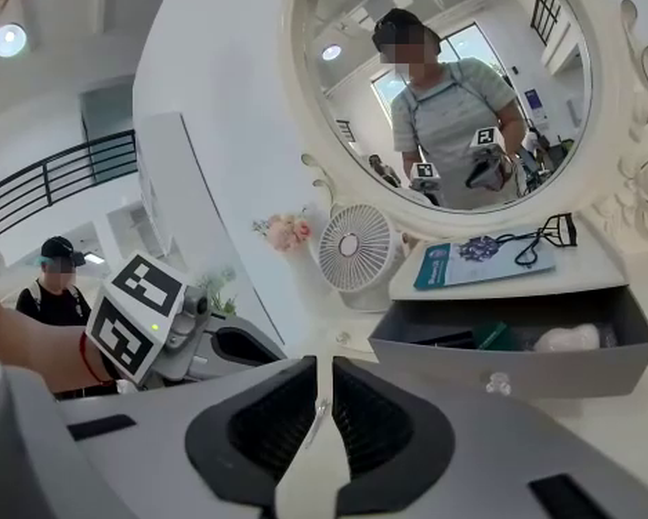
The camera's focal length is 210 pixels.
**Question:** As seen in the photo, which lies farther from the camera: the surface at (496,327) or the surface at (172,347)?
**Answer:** Probably the surface at (496,327).

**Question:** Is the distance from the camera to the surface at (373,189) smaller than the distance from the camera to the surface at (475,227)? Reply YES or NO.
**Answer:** NO

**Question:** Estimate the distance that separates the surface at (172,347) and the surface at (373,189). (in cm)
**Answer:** It's about 37.4 cm.

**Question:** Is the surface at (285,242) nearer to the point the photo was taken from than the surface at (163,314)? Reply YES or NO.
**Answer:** NO

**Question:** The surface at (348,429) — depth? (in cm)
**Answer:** I'd say 8.7 cm.

